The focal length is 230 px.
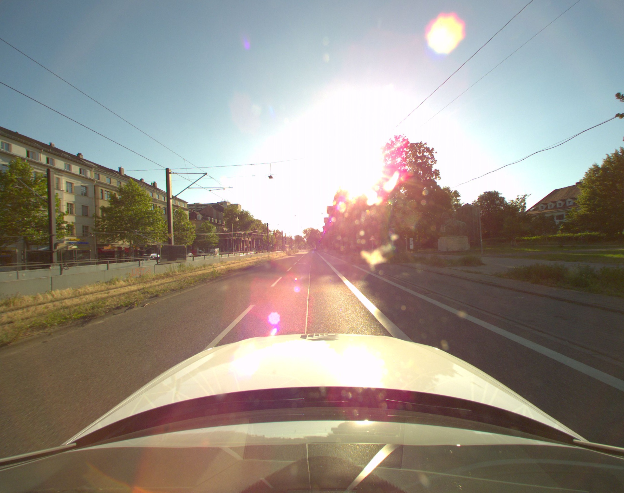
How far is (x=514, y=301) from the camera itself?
19.3 ft

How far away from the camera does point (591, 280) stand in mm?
7165

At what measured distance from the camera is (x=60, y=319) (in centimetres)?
468

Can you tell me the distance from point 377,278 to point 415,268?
3.96 m

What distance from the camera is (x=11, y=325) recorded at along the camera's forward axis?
4.23 m

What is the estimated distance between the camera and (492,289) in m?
7.23

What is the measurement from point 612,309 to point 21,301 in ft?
49.2

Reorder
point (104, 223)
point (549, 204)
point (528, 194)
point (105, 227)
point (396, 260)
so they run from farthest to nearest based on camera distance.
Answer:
point (549, 204) → point (528, 194) → point (105, 227) → point (104, 223) → point (396, 260)

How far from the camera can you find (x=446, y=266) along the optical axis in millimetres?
12901

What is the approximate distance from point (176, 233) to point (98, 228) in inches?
633

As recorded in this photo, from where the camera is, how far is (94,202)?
1638 inches

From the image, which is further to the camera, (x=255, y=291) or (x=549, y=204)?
(x=549, y=204)

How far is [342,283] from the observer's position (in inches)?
385

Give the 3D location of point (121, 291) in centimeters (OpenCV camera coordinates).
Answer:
(-693, 164, 832)

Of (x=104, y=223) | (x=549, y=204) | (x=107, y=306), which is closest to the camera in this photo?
(x=107, y=306)

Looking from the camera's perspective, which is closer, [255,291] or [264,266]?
[255,291]

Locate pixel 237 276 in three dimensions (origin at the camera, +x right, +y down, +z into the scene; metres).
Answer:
(-4.29, 1.69, 12.70)

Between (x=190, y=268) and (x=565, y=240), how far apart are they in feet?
197

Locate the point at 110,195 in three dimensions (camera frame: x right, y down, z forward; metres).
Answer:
(-35.46, -8.48, 40.15)

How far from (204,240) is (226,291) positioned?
68.4 meters

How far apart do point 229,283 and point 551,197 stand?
8925 centimetres

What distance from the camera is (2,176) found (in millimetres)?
24655

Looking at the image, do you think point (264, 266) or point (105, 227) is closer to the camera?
point (264, 266)
